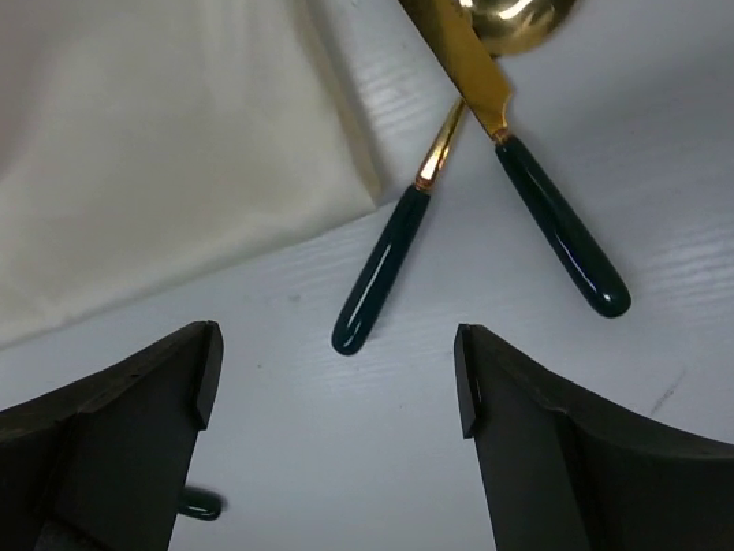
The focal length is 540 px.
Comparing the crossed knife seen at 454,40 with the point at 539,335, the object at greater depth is the point at 539,335.
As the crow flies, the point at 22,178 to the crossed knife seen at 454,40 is 22.7 centimeters.
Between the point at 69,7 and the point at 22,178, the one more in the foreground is the point at 69,7.
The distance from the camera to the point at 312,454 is 28.9 centimeters.
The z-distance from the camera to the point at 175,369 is 12.2 centimeters.
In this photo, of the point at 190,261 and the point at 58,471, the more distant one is the point at 190,261.
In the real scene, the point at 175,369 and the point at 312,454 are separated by 18.4 centimeters, point to point.
